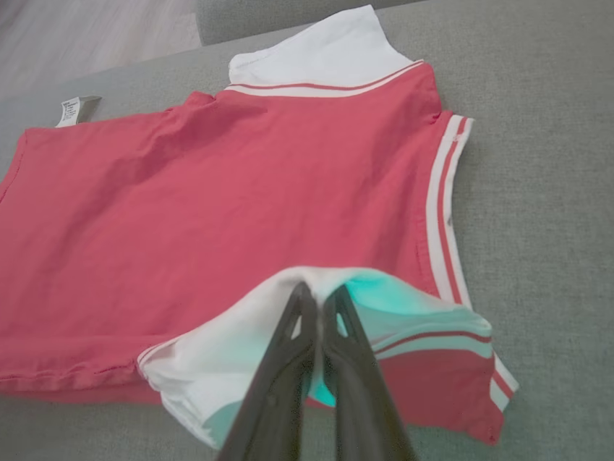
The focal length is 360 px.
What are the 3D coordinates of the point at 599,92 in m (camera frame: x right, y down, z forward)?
(0.186, -0.088, 0.226)

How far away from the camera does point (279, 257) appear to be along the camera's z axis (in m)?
0.224

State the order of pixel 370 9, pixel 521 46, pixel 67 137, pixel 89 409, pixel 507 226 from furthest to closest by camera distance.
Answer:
pixel 67 137, pixel 370 9, pixel 521 46, pixel 89 409, pixel 507 226

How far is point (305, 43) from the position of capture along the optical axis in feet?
1.054

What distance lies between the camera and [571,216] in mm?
192

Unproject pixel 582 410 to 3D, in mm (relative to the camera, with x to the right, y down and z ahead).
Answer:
(128, 83, 153)

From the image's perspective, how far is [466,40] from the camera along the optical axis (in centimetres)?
28.3

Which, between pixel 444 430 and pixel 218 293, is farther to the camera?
pixel 218 293

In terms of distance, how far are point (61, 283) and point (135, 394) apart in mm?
121

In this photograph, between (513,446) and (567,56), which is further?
(567,56)

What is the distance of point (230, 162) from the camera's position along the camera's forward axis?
277 millimetres

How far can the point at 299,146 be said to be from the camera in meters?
0.258

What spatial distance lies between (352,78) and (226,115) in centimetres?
10.2

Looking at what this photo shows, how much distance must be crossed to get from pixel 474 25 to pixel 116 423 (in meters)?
0.389

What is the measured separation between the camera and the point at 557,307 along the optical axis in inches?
6.85

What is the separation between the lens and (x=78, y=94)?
42.7 centimetres

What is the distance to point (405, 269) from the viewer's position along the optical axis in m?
0.201

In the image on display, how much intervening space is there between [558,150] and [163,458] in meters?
0.300

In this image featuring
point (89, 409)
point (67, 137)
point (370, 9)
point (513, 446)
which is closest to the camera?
point (513, 446)

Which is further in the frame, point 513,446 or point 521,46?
point 521,46

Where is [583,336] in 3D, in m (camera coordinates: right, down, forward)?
(0.135, 0.051, 0.166)

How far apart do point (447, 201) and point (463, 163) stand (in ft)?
0.126

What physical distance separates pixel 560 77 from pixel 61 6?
203.9 cm
